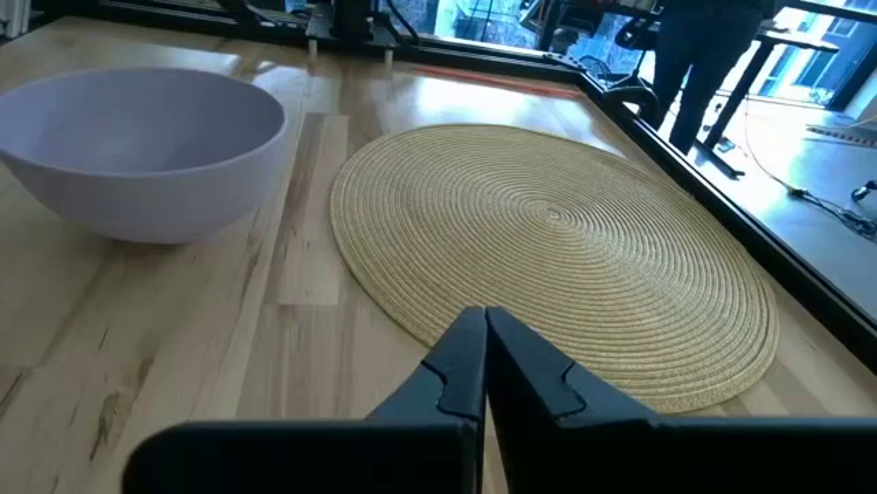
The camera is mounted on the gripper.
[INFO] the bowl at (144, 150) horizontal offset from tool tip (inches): left 8.4
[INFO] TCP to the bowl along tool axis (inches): 8.1
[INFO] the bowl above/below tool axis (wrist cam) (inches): up 0.5
